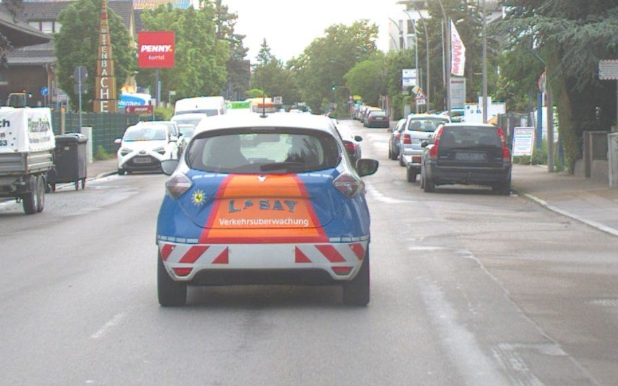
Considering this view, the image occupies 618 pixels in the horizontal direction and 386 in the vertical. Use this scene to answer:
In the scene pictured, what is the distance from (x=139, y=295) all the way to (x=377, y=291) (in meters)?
2.50

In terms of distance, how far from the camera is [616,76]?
54810 mm

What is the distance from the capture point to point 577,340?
607 inches

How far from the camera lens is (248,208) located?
17.7 meters

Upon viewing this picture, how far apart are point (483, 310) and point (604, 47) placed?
2968cm

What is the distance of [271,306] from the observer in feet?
59.0

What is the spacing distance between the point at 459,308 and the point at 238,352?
4011mm

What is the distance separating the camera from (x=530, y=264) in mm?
23083

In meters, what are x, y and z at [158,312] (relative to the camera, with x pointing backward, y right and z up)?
(-17.73, -1.14, -0.90)

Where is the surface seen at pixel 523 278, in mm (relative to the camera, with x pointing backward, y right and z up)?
(-20764, 1908, -762)

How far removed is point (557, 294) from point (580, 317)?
1968 mm

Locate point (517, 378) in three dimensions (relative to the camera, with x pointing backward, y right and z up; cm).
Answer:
(-1335, 119, -106)

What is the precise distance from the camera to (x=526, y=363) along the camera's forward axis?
13.9 metres

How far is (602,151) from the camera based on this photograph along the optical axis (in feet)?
183

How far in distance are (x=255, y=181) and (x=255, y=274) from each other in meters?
0.70

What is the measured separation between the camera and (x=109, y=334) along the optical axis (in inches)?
628

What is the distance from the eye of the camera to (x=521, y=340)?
1543 centimetres
